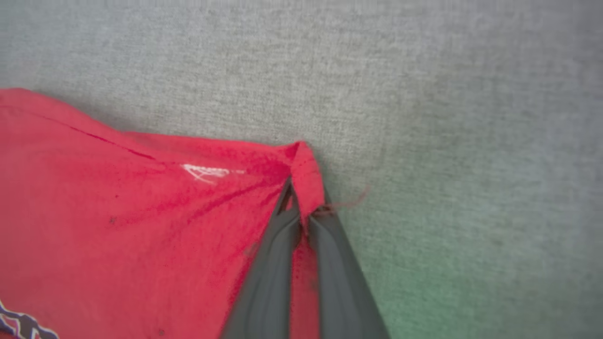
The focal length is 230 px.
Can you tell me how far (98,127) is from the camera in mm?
113

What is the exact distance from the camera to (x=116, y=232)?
0.369 ft

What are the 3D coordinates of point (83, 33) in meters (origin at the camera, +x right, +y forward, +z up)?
(-0.130, 0.130, 0.079)

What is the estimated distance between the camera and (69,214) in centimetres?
11.9

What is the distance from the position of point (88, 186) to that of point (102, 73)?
0.06m

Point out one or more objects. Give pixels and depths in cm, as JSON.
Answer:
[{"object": "garment", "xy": [141, 212], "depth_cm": 11.0}]

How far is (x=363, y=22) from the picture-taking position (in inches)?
3.79

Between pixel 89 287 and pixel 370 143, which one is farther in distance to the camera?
pixel 89 287

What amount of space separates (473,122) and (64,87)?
8.32 inches

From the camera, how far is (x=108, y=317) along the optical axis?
111mm

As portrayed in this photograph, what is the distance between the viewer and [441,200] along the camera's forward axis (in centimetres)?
8.6

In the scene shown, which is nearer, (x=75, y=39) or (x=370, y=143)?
(x=370, y=143)

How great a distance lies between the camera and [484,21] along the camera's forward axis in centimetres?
8.7

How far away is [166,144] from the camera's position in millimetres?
109

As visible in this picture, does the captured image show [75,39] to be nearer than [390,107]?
No

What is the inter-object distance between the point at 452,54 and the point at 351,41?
1.57 inches

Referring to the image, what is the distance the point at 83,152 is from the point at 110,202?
0.03 m

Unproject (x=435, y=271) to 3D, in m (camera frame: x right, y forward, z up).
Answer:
(0.051, 0.086, -0.040)
